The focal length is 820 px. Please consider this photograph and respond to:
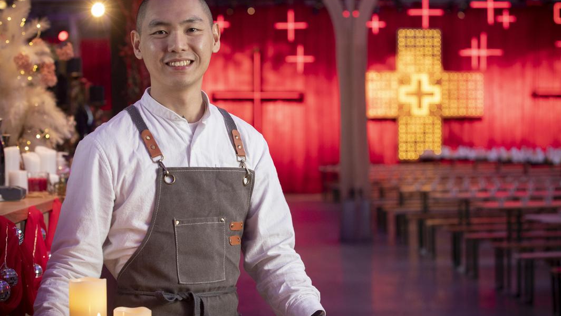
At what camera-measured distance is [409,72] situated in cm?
1831

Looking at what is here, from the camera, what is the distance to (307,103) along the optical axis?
18560 millimetres

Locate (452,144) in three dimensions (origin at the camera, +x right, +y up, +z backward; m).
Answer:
(3.95, 0.31, -18.89)

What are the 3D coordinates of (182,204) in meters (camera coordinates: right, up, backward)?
(-0.22, -0.10, -1.81)

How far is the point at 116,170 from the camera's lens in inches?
69.6

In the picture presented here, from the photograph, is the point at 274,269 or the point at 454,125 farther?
the point at 454,125

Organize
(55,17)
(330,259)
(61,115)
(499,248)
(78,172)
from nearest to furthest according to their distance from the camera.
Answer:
(78,172)
(61,115)
(499,248)
(330,259)
(55,17)

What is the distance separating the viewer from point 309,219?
1299cm

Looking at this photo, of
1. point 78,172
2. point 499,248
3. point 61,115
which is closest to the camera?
point 78,172

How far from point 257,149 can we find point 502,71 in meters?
17.8

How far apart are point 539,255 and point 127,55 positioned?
135 inches

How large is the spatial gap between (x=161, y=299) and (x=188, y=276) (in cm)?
8

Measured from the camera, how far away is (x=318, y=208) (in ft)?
49.5

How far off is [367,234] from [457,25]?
32.1 feet

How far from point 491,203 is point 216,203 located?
5957 millimetres

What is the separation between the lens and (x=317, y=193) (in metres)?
18.9

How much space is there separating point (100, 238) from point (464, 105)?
57.9ft

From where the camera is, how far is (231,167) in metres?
1.90

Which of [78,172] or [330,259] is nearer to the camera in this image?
[78,172]

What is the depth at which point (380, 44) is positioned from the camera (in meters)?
18.4

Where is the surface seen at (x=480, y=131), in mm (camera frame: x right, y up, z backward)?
(4614, 614, -19003)

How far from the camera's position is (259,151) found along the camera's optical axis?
6.52 ft

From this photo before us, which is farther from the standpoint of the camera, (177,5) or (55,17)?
(55,17)
